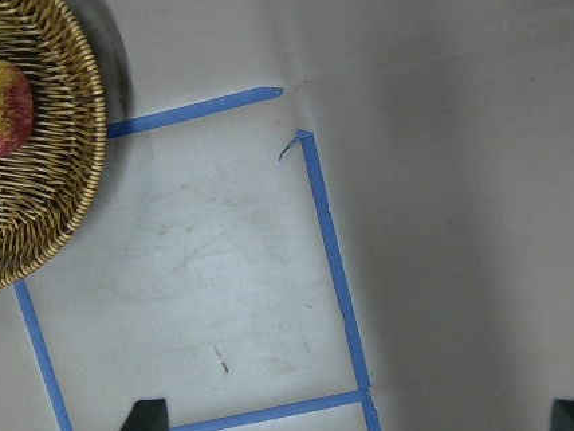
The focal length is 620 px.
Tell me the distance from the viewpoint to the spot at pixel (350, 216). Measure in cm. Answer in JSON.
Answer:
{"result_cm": 45.2}
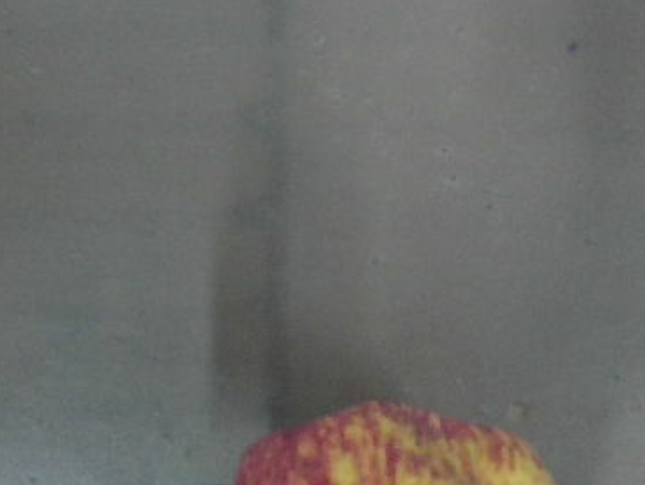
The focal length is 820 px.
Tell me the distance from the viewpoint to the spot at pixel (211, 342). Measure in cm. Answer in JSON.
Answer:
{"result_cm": 16.9}
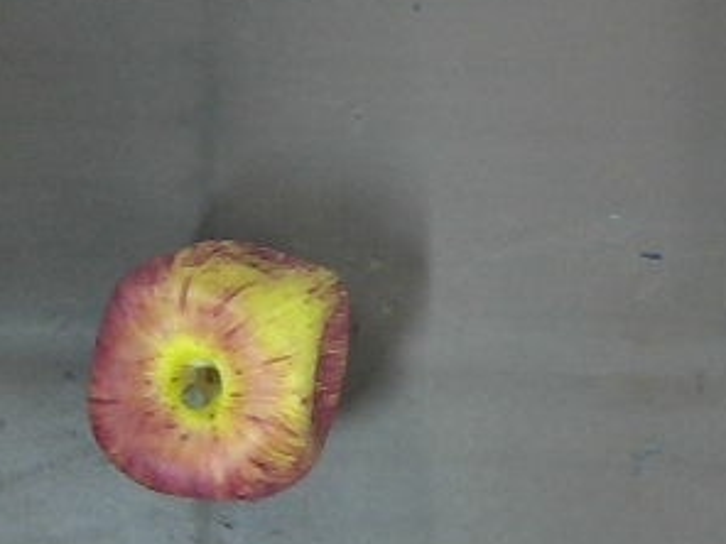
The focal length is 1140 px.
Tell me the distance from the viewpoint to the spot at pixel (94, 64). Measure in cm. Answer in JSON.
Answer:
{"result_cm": 35.2}
